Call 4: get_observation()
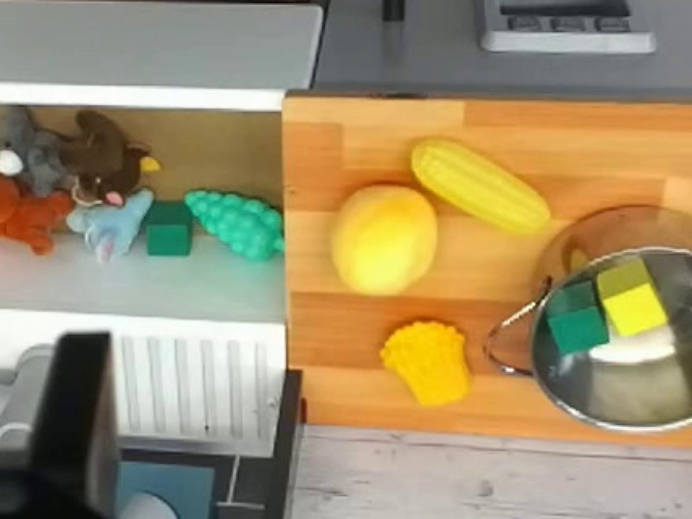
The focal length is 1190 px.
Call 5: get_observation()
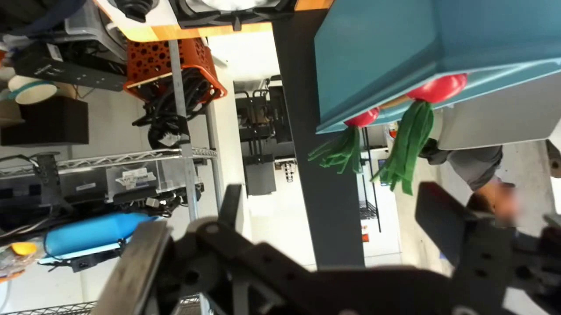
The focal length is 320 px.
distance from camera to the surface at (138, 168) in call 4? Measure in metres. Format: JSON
{"estimate_m": 0.881}
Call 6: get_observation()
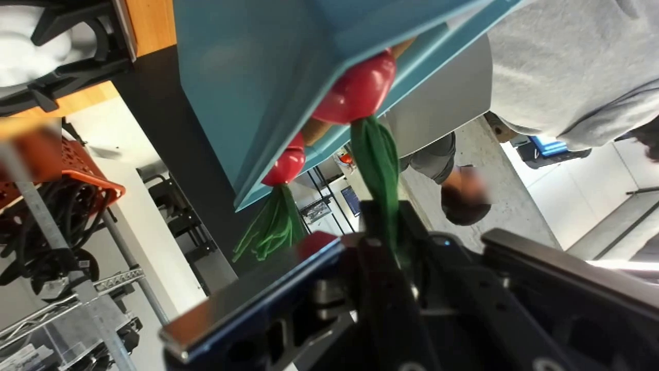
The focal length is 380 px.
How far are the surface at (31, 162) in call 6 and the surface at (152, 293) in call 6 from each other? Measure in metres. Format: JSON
{"estimate_m": 0.535}
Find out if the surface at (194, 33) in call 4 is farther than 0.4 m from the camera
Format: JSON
{"estimate": true}
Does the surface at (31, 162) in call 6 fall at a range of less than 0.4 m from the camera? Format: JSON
{"estimate": false}
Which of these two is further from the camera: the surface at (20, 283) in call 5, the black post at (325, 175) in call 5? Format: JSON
{"estimate": "surface at (20, 283) in call 5"}
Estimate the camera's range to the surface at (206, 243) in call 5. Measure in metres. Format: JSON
{"estimate_m": 0.102}
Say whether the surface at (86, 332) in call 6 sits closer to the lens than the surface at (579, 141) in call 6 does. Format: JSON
{"estimate": true}
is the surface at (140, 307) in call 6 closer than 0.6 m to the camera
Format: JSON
{"estimate": false}
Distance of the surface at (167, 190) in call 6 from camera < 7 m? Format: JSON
{"estimate": true}
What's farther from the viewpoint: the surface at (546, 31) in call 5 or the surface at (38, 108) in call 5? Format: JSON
{"estimate": "surface at (38, 108) in call 5"}
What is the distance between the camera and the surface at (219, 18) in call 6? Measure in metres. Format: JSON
{"estimate_m": 0.170}
